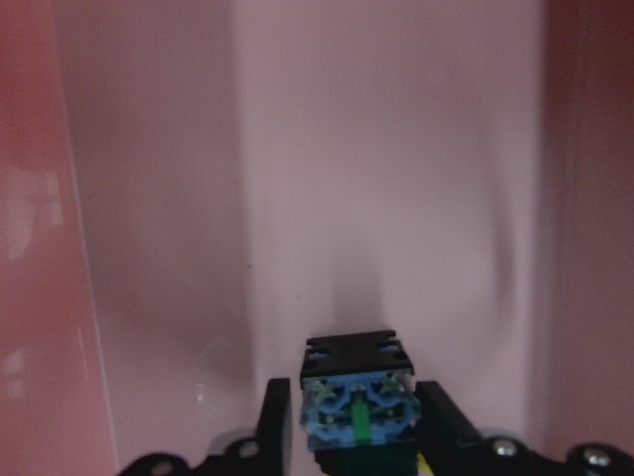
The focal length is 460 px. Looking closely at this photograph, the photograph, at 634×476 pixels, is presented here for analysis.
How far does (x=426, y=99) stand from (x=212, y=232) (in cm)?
8.3

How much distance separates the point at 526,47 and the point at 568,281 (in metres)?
0.079

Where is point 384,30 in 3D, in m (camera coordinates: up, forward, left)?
(0.065, 0.143, -0.021)

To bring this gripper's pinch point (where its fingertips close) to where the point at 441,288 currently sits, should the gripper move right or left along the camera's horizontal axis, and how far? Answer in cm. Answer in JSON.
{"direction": "right", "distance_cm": 3.0}

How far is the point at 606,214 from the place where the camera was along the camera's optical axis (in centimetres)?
15.2

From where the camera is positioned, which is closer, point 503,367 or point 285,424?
point 285,424

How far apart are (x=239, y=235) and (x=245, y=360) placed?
46mm

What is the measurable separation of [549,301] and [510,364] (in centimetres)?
2.6

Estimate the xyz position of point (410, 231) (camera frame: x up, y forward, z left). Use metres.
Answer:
(0.003, 0.155, -0.031)

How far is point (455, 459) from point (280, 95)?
0.119 m

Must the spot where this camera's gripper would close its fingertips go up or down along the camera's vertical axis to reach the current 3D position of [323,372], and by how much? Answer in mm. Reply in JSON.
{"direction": "up", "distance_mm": 19}

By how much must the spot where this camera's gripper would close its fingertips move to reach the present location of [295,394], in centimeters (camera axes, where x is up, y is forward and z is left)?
(0.2, 0.7, 2.1)

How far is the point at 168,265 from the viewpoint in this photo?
16.1 cm

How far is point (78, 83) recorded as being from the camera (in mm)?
150

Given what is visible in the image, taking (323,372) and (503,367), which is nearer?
(323,372)

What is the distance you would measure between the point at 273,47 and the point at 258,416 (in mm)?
112

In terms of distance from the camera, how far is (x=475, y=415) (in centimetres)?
16.9

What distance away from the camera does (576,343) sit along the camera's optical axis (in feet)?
0.532

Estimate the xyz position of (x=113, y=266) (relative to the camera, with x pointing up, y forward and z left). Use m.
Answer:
(-0.009, 0.162, 0.072)

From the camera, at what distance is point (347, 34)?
144 millimetres

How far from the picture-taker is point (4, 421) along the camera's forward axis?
0.148 m

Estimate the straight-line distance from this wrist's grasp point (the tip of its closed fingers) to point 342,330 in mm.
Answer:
26

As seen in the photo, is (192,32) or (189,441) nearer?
(192,32)

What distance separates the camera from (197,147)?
5.99 inches

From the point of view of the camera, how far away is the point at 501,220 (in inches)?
6.07
